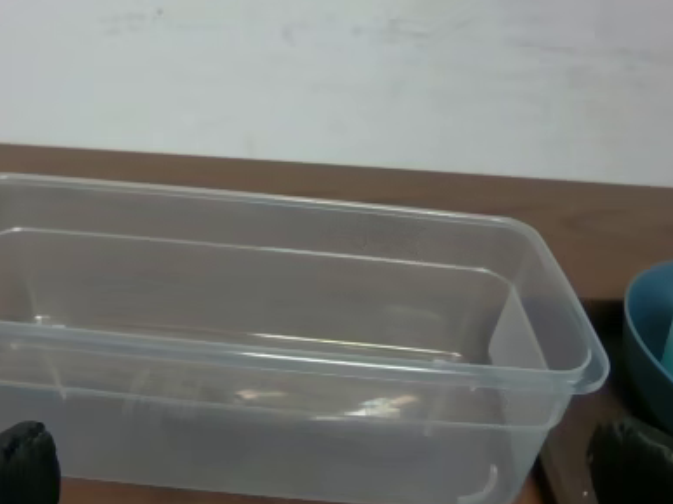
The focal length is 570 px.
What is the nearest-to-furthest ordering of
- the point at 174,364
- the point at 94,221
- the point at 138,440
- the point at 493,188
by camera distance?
the point at 174,364 → the point at 138,440 → the point at 94,221 → the point at 493,188

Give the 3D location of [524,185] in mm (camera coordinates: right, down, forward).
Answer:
(196, -70, 598)

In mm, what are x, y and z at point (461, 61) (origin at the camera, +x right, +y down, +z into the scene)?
(119, -183, 544)

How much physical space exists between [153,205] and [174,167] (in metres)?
0.26

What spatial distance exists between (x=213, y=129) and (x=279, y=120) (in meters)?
0.07

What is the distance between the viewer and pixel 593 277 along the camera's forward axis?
17.92 inches

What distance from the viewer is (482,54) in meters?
0.54

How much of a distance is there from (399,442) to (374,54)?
39.9 centimetres

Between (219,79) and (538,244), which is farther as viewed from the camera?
(219,79)

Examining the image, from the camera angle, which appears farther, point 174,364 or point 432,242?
point 432,242

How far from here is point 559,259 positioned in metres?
0.47

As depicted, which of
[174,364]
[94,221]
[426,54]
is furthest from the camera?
[426,54]

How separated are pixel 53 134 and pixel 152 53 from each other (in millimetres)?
140

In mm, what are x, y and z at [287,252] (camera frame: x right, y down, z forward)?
(-29, 0, 330)

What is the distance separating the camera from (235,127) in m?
0.57

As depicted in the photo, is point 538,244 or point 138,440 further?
point 538,244

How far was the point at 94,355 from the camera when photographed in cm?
21.0

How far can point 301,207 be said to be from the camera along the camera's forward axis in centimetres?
31.5

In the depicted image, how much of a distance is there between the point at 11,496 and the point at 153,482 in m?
0.20

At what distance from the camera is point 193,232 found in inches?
12.76

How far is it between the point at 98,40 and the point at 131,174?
0.13m

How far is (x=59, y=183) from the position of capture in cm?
31.2

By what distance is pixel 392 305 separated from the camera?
347mm
